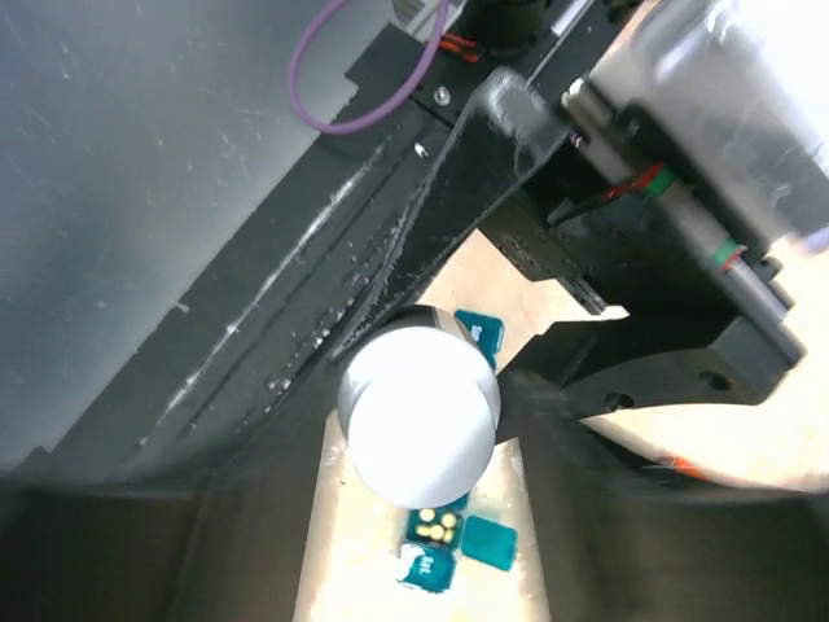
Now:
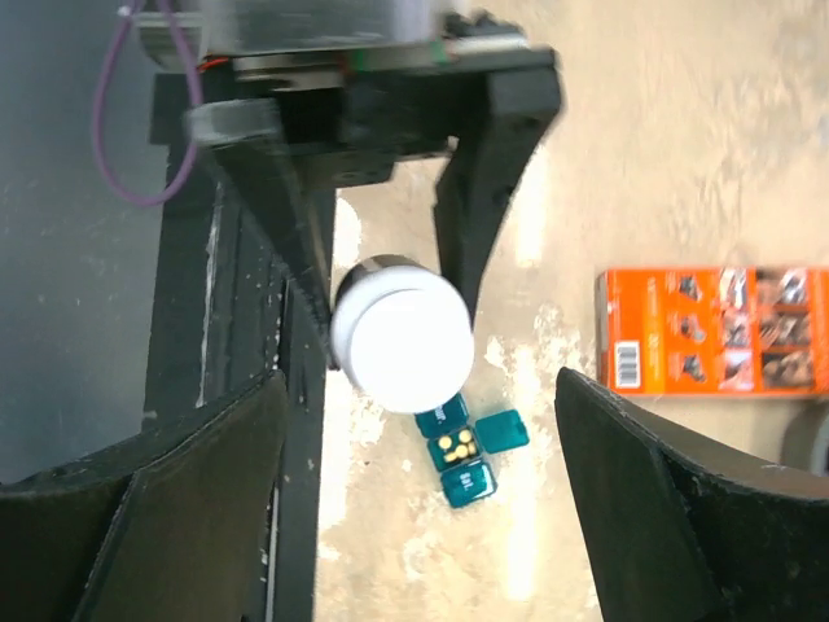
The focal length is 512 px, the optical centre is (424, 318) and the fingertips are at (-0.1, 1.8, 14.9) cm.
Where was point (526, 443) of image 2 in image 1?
[505, 570]
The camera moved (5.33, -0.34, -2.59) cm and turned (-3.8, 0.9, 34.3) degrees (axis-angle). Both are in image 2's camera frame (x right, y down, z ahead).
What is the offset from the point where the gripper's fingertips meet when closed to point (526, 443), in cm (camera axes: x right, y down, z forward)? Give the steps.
Match in image 1: (505, 570)
Lens distortion: small
Corrected for the turn = (505, 570) rotated by (3.8, -0.9, -34.3) degrees = (610, 447)
Shift in x = 610 - 526 = 84 px
Pixels from centre = 610 - 424 = 186 px
Depth = (focal length * move right - pixels from centre * move ahead) / shift = (512 * 5.33 - 186 * (-2.59)) / 84 = (2728.96 - (-481.74)) / 84 = 3210.7 / 84 = 38.2 cm
Right of the camera = (x - centre x) * depth / focal length = (526 - 424) * 38.2 / 512 = 7.6 cm
Down from the camera = (y - centre y) * depth / focal length = (443 - 318) * 38.2 / 512 = 9.3 cm
From the fingertips = (right, down, depth) - fingertips = (7.6, 9.3, 38.2) - (-0.1, 1.8, 14.9) = (7.7, 7.5, 23.3) cm
Between the fingers? no
